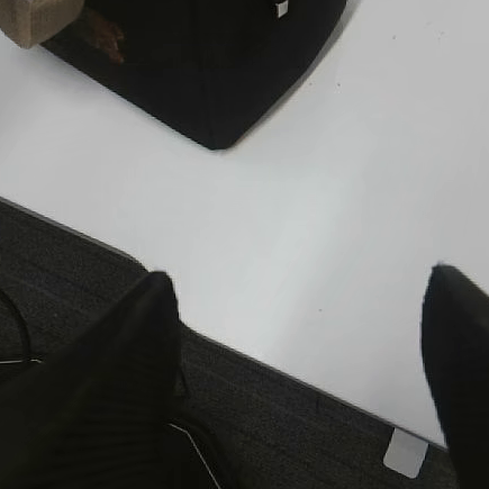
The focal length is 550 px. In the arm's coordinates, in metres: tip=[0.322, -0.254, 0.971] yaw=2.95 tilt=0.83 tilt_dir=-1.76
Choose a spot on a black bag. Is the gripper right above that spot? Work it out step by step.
Black bag: pixel (207, 50)
Spot straight below the gripper: (294, 420)
Gap right in the image ≈ -0.052 m
Gap up in the image ≈ 0.180 m
Image right, in the arm's axes = (cos(yaw), sin(yaw)) = (cos(2.95), sin(2.95)) = (-0.982, 0.190)
Image up, in the arm's axes = (-sin(yaw), cos(yaw)) = (-0.190, -0.982)
Move = gap right · image right + gap up · image up = -0.052 · (-0.982, 0.190) + 0.180 · (-0.190, -0.982) = (0.017, -0.187) m
New position = tip + move = (0.322, -0.254) + (0.017, -0.187) = (0.339, -0.441) m
Length of the move = √(0.017² + (-0.187)²) = 0.188 m
Lined up (within 0.02 m)? 0.188 ≥ 0.02, so no
